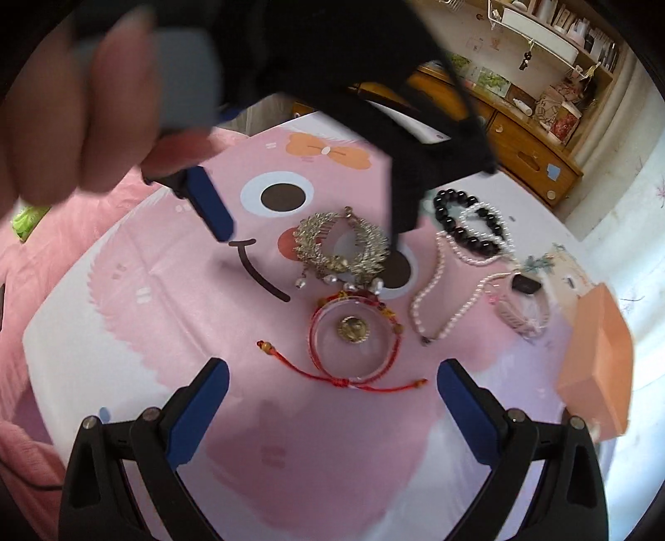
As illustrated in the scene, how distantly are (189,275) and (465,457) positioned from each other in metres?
0.238

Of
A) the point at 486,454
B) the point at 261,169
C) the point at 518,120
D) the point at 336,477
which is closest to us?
the point at 486,454

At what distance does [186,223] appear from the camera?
19.3 cm

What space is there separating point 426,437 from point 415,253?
0.146 meters

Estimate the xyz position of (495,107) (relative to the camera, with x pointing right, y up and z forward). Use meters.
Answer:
(0.496, 0.551, 0.513)

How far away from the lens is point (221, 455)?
0.114 metres

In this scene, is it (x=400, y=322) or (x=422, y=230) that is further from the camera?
(x=422, y=230)

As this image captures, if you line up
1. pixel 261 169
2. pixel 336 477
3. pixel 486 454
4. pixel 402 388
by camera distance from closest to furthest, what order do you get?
pixel 486 454 < pixel 336 477 < pixel 402 388 < pixel 261 169

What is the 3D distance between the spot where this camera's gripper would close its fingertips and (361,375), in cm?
3.4

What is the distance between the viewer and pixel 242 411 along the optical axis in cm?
13.0

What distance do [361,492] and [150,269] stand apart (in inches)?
8.61

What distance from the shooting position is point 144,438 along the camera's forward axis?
0.167ft

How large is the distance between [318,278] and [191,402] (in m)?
0.125

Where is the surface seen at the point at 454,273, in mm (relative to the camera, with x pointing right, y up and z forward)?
(105, 12, 205)

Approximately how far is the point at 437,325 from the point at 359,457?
108 mm

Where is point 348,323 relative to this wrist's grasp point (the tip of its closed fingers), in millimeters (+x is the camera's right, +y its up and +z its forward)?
(9, 12, 37)

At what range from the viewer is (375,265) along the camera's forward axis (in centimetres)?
19.6

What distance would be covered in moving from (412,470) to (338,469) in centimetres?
4.7

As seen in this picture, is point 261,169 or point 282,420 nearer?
point 282,420

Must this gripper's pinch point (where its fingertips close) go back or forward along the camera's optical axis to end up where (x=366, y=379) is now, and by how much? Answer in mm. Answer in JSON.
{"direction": "forward", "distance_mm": 22}

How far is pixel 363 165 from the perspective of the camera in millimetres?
267

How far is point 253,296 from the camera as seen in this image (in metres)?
0.169

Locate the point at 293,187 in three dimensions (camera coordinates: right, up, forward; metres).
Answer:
(-0.039, 0.095, 0.230)

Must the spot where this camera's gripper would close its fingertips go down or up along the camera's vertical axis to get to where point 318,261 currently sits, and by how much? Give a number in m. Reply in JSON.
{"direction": "up", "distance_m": 0.055}

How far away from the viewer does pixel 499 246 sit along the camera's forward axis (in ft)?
0.706

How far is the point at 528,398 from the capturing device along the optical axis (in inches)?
6.01
